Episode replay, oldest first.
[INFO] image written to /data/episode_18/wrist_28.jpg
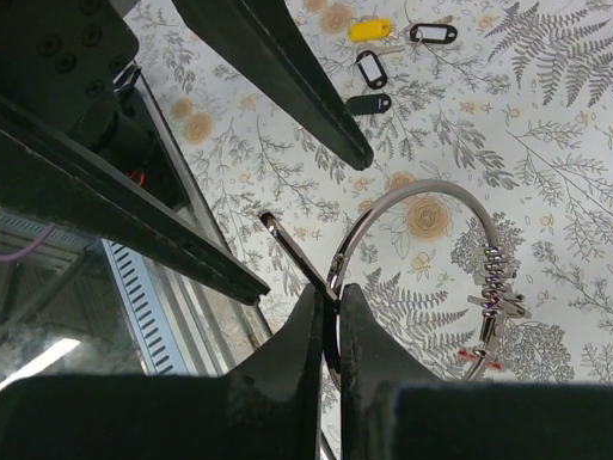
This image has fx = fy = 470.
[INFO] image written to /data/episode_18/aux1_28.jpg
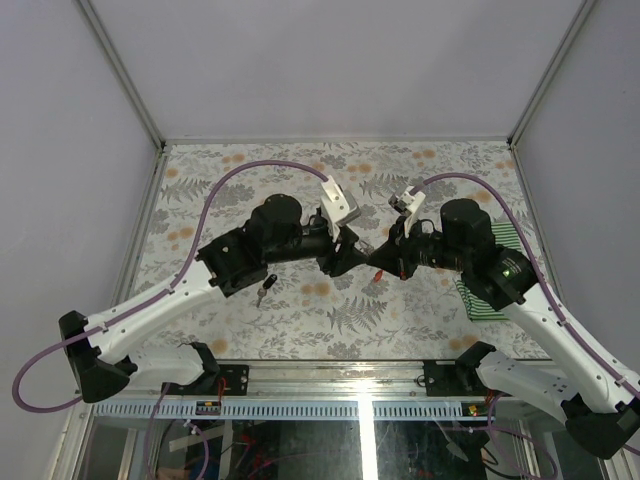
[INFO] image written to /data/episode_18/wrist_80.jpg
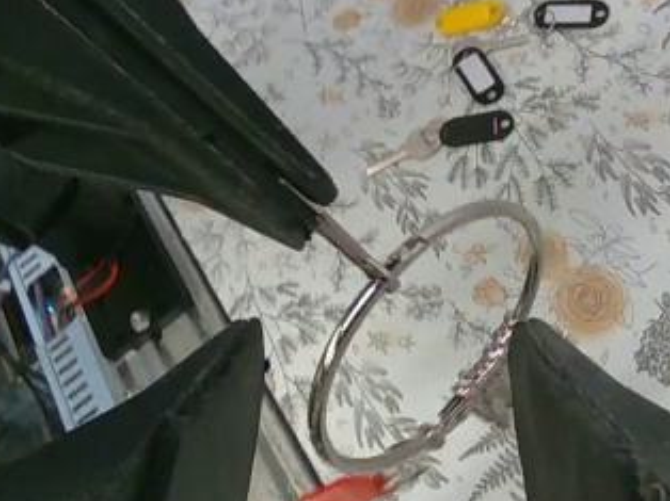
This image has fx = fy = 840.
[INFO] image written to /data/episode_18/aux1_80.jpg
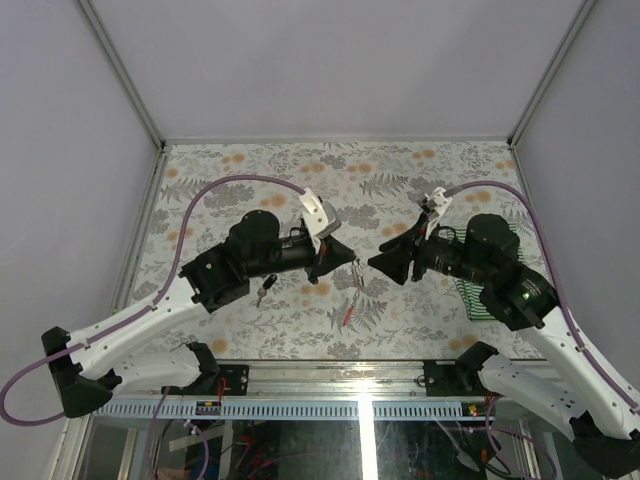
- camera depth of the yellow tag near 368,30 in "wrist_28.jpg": 50 centimeters.
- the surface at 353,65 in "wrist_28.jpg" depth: 50 centimeters.
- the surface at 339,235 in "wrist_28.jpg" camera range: 45 centimeters.
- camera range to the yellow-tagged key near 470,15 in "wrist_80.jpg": 56 centimeters.
